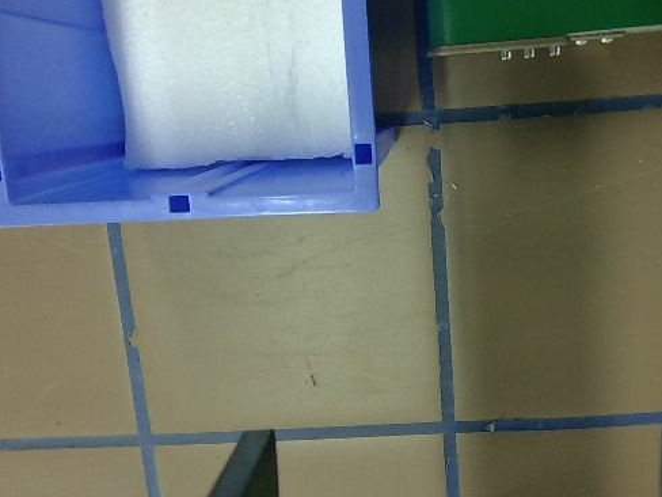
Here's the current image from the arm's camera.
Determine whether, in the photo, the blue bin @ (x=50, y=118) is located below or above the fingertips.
Above
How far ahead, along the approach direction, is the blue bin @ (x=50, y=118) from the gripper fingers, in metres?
0.206 metres
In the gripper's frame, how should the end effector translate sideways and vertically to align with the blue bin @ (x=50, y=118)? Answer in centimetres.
Left 22.0 centimetres, up 9.0 centimetres
